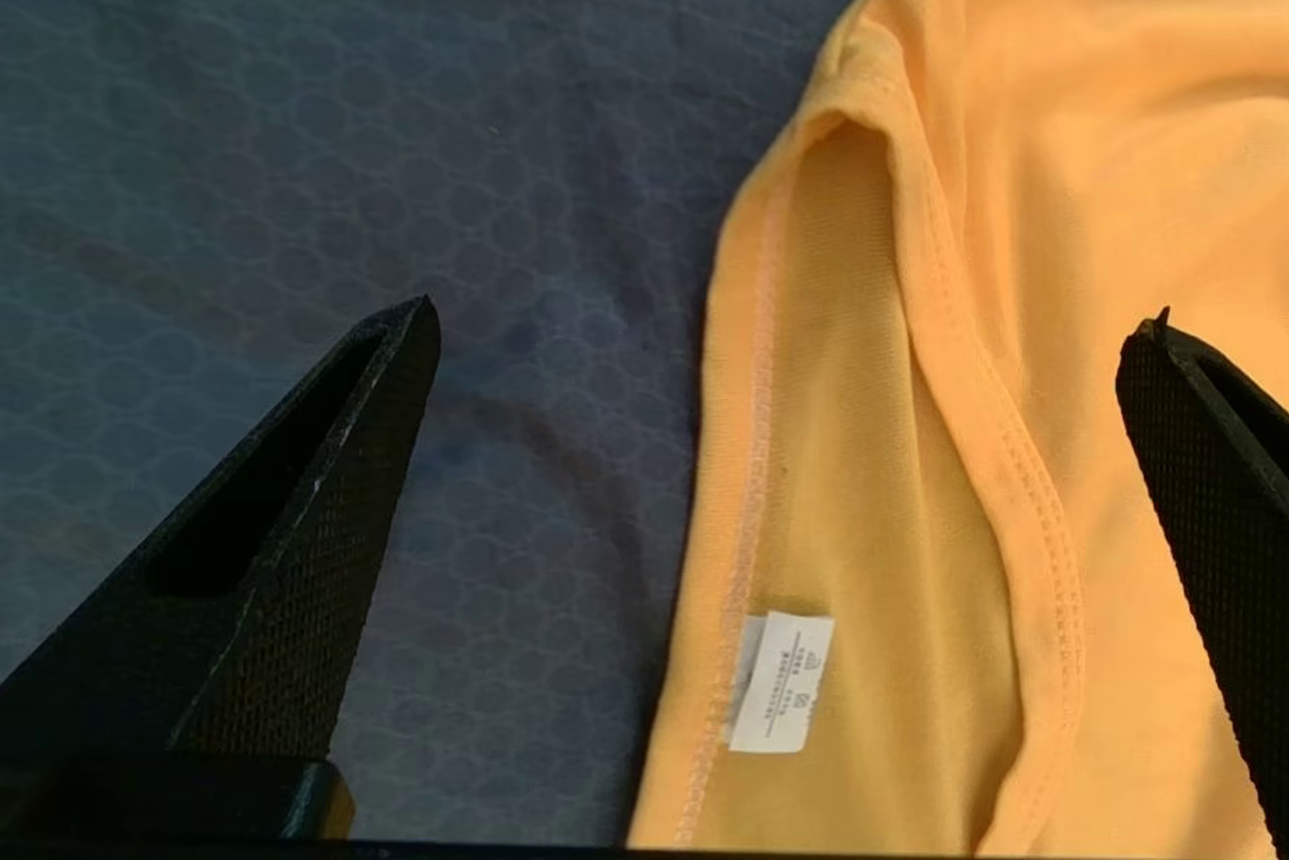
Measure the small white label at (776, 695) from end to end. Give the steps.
Physical size ~ 2.3 cm
Endpoints: (767, 752), (791, 614)
Size in pixels = sqrt((791 - 767)**2 + (752 - 614)**2) = 140 px
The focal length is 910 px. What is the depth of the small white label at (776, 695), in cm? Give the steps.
Depth = focal length * physical size / size in pixels = 910 * 2.3 / 140 = 14.9 cm
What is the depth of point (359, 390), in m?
0.096
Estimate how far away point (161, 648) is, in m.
0.068
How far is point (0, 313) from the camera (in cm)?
13.0
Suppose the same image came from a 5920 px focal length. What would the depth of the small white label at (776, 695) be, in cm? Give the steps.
Depth = focal length * physical size / size in pixels = 5920 * 2.3 / 140 = 97.3 cm
